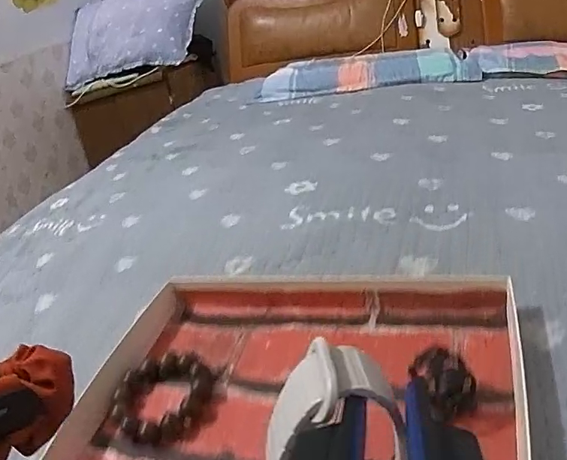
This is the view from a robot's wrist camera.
Given the point at (149, 284) and the point at (143, 78), return the one closer to the camera.
The closer one is the point at (149, 284).

Give me the depth of the point at (482, 347).
I'd estimate 12.9 inches.

What's the depth to the point at (234, 371)?
Somewhere near 14.7 inches.

Tell me which of the point at (360, 296) and the point at (146, 143) is more distant from the lens.
I'd go with the point at (146, 143).

What's the distance to the point at (171, 251) from the camera position?
Roughly 24.5 inches.

Please give distance of the point at (149, 284) from the point at (482, 347).
Approximately 15.3 inches.

